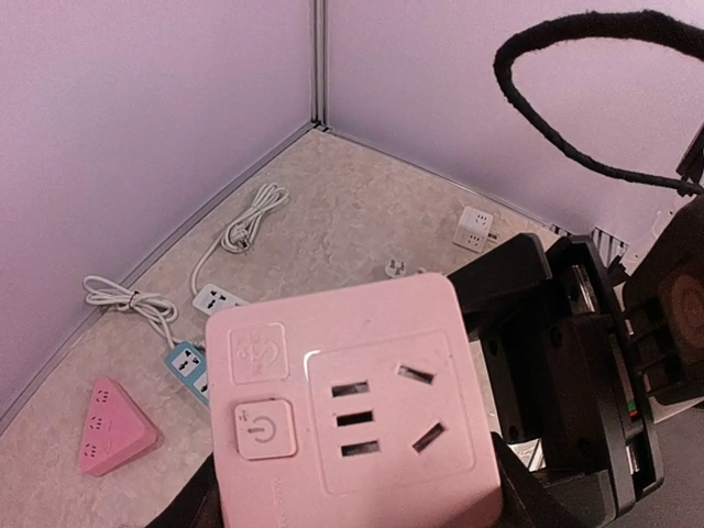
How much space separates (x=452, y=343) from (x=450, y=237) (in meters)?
0.663

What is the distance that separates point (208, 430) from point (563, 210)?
81.7 cm

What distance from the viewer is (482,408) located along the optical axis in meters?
0.074

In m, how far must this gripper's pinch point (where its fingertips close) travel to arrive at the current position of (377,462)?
0.027

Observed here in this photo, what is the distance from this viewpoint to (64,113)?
0.401 meters

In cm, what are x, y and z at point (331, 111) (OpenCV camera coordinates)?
(-5.6, -39.9, 96.2)

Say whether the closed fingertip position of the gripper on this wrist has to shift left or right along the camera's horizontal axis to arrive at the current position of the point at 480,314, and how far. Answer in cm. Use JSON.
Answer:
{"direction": "right", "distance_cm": 4.5}

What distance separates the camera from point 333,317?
0.278 ft

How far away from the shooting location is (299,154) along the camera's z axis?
2.793 feet

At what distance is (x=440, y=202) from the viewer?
0.775m

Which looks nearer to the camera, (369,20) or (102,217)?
(102,217)

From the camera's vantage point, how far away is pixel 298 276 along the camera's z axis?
64.8 cm

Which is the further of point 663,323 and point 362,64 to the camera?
point 362,64

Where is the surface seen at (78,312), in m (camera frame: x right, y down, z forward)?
(-0.482, 0.085, 0.562)

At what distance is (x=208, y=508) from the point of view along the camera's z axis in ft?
0.212

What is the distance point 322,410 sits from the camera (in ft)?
0.246

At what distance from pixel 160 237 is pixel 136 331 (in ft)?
0.656

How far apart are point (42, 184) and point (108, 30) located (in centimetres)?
23.4

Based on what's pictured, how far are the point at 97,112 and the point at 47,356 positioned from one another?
422 mm

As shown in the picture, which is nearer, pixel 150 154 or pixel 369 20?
pixel 150 154

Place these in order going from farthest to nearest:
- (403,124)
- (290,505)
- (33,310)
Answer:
(403,124) → (33,310) → (290,505)

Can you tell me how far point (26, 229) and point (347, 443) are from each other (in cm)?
58.6

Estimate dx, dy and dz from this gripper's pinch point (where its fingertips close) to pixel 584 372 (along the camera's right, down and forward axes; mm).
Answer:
(71, -17, 10)

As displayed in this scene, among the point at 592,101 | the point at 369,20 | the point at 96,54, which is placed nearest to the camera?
the point at 96,54

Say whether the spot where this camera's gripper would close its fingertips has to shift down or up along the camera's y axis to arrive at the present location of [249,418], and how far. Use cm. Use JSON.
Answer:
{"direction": "up", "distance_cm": 1.9}

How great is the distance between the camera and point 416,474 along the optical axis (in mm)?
69

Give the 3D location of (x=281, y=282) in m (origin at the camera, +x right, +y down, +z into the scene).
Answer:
(-0.120, 0.029, 0.640)
